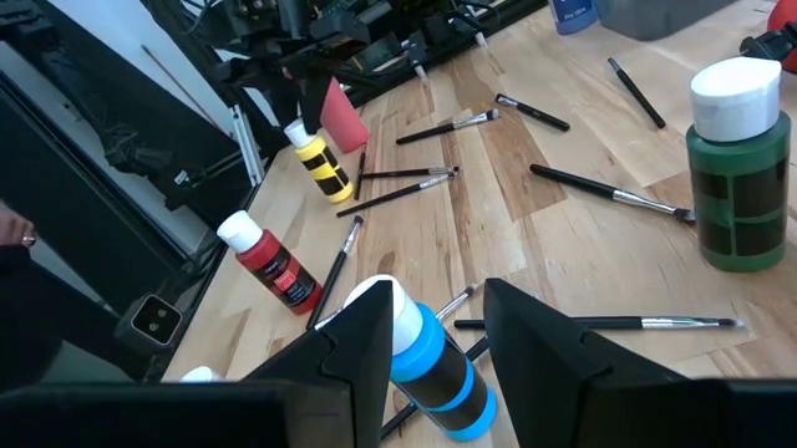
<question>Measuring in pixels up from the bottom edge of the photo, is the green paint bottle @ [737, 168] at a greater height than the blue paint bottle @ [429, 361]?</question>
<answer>Yes.</answer>
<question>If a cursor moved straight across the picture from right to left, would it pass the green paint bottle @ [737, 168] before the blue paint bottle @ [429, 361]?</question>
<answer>Yes.</answer>
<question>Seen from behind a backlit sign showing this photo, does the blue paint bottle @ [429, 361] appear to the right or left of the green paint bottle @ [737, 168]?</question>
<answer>Right.</answer>
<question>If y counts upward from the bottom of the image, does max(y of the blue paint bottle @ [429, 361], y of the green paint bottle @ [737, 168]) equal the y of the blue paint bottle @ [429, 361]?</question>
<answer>No.</answer>
